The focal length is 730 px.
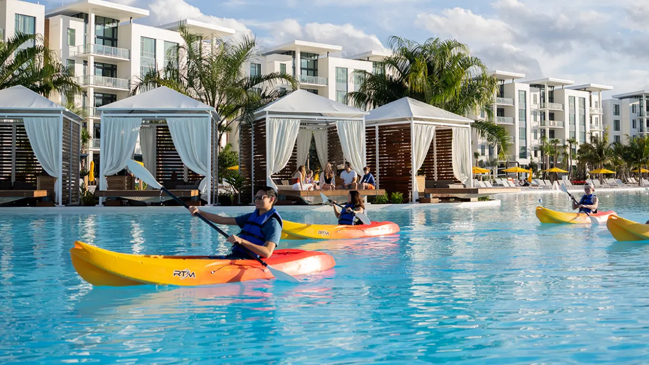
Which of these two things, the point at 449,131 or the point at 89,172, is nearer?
the point at 449,131

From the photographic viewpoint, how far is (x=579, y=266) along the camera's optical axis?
33.2ft

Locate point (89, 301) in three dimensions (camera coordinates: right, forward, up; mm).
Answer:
(-2410, 7571, -1216)

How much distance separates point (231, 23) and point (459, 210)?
42867mm

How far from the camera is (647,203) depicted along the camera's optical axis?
3124cm

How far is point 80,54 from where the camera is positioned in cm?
5154

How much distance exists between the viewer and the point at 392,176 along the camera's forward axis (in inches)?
1094

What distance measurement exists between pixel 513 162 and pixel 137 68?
42.8 m

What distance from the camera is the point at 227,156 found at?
117ft

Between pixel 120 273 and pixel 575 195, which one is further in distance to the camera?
pixel 575 195

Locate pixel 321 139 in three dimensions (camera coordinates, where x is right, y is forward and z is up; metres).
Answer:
(-0.13, 28.20, 1.65)

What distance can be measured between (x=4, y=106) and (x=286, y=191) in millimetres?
8851

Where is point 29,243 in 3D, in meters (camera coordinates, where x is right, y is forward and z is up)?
(-5.20, 12.99, -1.08)

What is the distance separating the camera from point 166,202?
2370cm

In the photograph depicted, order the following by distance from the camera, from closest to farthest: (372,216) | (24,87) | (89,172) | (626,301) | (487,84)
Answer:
(626,301)
(372,216)
(24,87)
(487,84)
(89,172)

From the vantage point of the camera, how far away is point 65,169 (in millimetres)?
24475

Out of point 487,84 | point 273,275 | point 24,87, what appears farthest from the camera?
point 487,84

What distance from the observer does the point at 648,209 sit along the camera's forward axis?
25.8m

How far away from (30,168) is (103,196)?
5.35m

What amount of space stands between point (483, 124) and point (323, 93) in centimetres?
3566

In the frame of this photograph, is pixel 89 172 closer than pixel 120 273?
No

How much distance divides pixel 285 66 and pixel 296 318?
196 feet

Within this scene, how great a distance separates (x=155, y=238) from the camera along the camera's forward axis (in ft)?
46.5
